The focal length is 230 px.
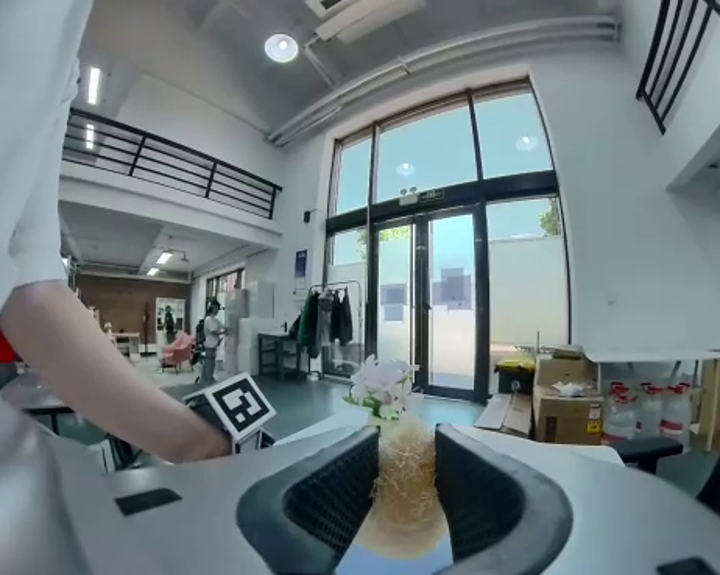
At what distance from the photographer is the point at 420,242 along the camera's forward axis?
9.787ft

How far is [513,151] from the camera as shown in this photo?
2340 mm

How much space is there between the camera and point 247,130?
416.1cm

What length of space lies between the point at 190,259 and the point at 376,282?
5307 mm

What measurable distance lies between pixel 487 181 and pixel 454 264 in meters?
1.116

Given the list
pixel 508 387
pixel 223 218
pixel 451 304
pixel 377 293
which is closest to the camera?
pixel 508 387

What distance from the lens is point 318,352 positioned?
3.324 m

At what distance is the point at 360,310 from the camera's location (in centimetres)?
330.5

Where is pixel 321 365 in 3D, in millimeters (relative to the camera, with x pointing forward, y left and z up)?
(3792, 655, -1271)

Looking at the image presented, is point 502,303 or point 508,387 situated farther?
point 502,303

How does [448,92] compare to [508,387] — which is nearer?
[508,387]

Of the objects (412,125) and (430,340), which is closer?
(430,340)

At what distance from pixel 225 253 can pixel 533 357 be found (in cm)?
644.6

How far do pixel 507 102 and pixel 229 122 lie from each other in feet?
15.408

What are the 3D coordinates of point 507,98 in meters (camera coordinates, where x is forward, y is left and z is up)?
(2.429, -1.902, 2.736)

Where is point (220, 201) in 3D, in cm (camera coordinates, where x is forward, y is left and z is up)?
(381.9, 241.9, 147.3)

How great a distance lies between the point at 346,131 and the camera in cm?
399.6

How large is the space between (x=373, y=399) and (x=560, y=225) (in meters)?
2.767

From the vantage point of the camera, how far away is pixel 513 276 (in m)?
2.233

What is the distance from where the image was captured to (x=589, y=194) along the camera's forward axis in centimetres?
157.9

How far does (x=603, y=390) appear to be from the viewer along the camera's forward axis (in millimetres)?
1027

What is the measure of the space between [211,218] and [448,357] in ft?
13.544

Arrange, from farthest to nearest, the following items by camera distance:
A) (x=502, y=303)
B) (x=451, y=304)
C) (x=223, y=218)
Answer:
(x=223, y=218) → (x=451, y=304) → (x=502, y=303)
